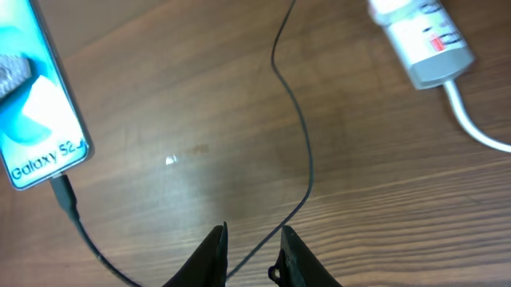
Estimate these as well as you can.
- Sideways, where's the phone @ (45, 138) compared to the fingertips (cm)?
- left 14.8 centimetres
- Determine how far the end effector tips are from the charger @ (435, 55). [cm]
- approx. 36.2 centimetres
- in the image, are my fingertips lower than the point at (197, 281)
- no
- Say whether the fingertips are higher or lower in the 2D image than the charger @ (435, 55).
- lower
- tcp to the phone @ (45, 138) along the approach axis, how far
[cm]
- approx. 9.4 centimetres
